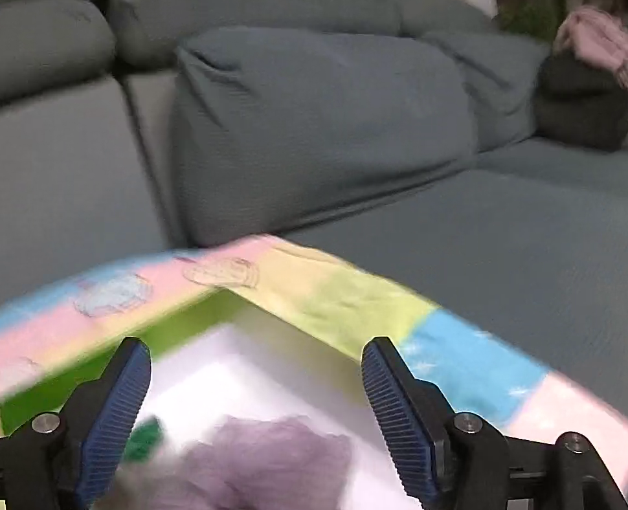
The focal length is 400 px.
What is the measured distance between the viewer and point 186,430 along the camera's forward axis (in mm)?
257

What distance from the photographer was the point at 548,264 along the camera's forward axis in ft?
1.435

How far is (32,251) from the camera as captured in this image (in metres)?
0.507

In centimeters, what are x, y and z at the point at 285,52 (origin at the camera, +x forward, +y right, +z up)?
(54.1, -3.6, 30.2)

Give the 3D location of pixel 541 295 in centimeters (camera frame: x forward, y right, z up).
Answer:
(38.4, 25.0, -4.5)

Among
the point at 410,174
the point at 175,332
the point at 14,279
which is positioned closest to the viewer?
the point at 175,332

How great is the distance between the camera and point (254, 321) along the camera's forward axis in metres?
0.290

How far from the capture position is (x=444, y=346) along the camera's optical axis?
32.3 cm

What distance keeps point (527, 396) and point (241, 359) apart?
23.6 centimetres

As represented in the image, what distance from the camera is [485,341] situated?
317mm

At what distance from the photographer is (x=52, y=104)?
19.90 inches

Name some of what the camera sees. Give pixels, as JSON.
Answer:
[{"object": "purple puff", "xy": [254, 503]}]

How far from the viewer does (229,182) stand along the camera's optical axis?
1.738 ft

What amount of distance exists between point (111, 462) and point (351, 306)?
0.325 m

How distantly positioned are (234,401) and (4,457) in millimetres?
239

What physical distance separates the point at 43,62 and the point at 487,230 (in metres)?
0.714

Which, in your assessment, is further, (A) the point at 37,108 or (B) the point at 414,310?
(A) the point at 37,108

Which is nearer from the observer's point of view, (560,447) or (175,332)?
(560,447)
